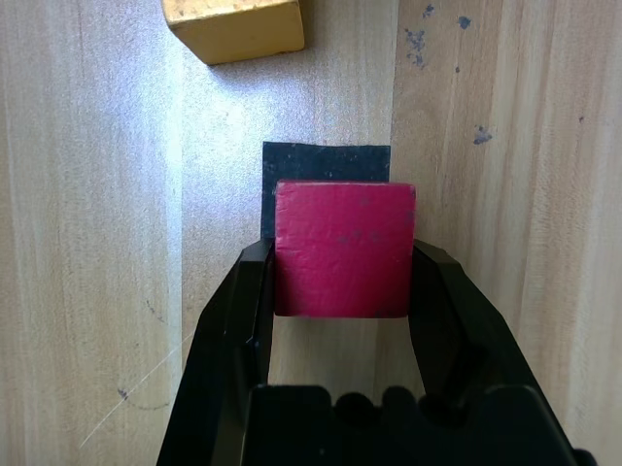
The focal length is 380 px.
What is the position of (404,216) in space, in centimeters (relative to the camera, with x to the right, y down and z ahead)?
(2.7, -0.4, 10.8)

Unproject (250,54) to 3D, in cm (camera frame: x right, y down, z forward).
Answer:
(-2.1, -6.5, 14.0)

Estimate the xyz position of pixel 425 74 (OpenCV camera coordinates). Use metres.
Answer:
(0.045, -0.060, 0.145)

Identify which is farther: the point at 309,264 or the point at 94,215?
the point at 94,215

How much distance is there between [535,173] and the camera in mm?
148

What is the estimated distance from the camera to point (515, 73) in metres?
0.144

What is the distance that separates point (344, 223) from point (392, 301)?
2.7 cm

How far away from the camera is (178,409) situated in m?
0.066

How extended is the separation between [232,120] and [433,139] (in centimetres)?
7.8

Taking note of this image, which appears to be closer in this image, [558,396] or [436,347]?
[436,347]

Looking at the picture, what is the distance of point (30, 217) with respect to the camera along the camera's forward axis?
15.3 cm

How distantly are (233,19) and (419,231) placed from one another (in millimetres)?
99

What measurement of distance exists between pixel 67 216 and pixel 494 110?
0.566ft

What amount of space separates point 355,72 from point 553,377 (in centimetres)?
14.7

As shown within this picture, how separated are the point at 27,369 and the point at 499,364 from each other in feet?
0.593

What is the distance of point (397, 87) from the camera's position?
0.146m

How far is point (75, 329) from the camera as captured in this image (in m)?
0.159

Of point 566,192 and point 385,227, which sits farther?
point 566,192

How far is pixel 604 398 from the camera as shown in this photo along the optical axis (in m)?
0.157

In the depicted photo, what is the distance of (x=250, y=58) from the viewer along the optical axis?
0.477 feet

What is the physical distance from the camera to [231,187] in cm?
15.1
